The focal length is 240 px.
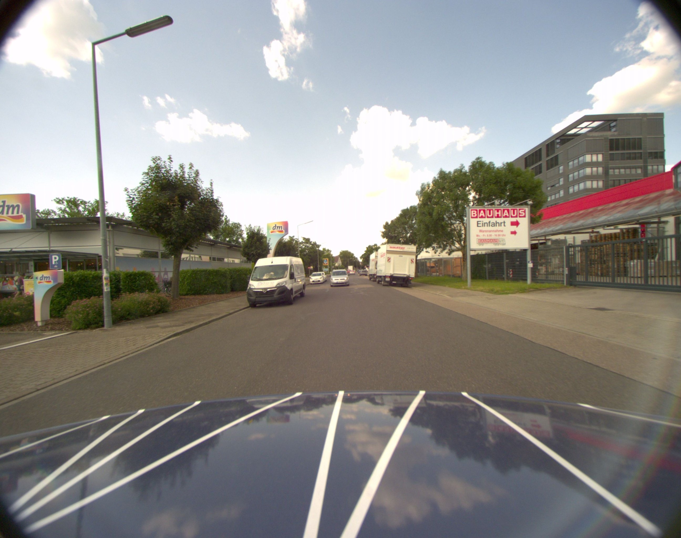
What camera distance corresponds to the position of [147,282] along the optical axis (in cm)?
1017

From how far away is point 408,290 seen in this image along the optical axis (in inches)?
736

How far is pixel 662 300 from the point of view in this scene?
9490 millimetres

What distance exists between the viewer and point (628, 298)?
10.3 meters

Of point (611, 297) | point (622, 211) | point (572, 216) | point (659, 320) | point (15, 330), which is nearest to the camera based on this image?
point (659, 320)

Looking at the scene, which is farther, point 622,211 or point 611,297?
point 622,211

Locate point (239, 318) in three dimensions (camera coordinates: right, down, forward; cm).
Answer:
(-401, 184, 936)

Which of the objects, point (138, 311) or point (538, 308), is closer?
point (138, 311)

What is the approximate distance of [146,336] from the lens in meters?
6.71

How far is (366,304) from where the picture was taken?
11.5m

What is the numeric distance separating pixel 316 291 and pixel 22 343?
48.3ft

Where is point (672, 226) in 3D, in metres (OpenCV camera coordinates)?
(27.98, -3.85, 20.21)

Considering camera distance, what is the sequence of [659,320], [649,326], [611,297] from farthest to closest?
[611,297]
[659,320]
[649,326]

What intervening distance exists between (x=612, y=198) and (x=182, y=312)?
38690 mm

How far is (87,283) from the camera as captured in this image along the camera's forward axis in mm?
8732

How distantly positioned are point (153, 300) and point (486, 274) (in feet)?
81.4

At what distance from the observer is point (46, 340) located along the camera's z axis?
6.56 meters

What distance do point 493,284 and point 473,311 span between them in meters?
10.3

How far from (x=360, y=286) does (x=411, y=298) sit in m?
8.47

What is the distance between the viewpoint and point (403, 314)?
8597 mm

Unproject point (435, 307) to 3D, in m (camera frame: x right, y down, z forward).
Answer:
(4.02, 1.54, 10.22)

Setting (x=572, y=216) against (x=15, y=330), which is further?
(x=572, y=216)

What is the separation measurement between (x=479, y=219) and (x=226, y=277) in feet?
59.2
